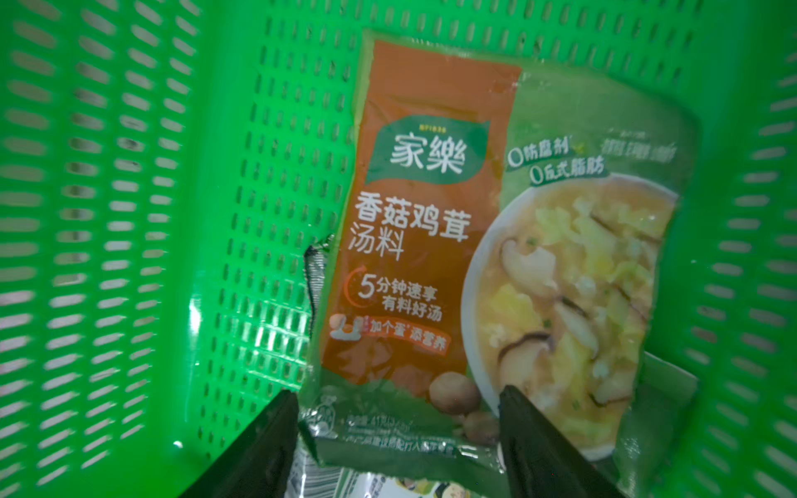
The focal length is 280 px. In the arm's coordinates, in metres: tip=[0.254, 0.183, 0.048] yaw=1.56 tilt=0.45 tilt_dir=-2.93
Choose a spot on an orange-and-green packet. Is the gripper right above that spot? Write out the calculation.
Orange-and-green packet: pixel (431, 237)
Going straight down, the gripper lands at: (400, 379)
Gap right in the image ≈ 0.011 m
Gap up in the image ≈ 0.053 m
Image right, in the arm's axes = (cos(yaw), sin(yaw)) = (cos(1.56), sin(1.56)) = (0.011, 1.000)
Image up, in the arm's axes = (-sin(yaw), cos(yaw)) = (-1.000, 0.011)
Move = gap right · image right + gap up · image up = 0.011 · (0.011, 1.000) + 0.053 · (-1.000, 0.011) = (-0.053, 0.012) m
Goal = tip + move = (0.254, 0.183) + (-0.053, 0.012) = (0.201, 0.195) m
Distance to move = √((-0.053)² + 0.012²) = 0.054 m
Lined up (within 0.02 m)? 0.054 ≥ 0.02, so no
